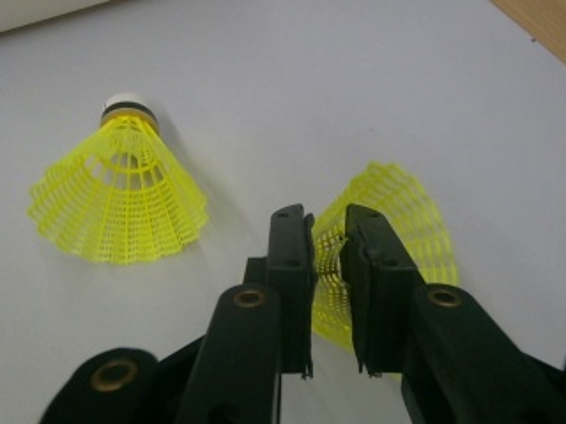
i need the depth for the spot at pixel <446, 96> 21.6 centimeters.
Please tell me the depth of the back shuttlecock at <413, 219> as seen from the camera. 18.1 centimeters.
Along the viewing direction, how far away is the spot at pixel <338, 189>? 19.2 centimeters.
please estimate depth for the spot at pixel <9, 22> 22.5 centimeters.
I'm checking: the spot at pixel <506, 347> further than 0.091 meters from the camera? No.
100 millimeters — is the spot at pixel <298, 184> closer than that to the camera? No.
